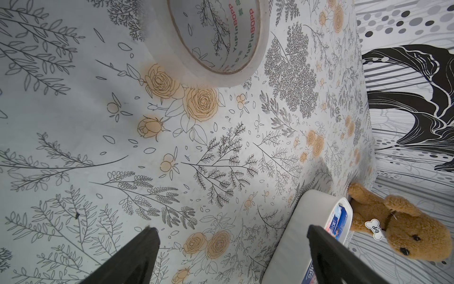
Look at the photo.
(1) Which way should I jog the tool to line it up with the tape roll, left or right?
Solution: left
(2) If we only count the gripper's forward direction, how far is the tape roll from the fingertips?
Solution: 120 mm
